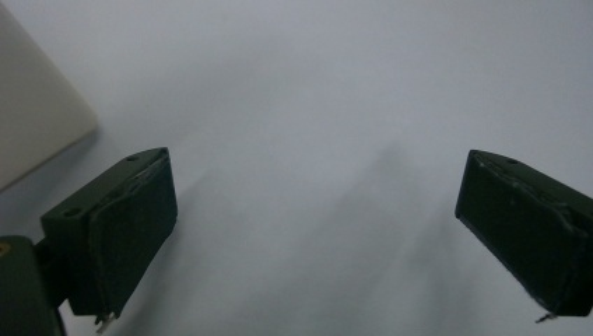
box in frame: true
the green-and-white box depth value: not in frame
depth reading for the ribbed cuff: ribbed cuff not visible
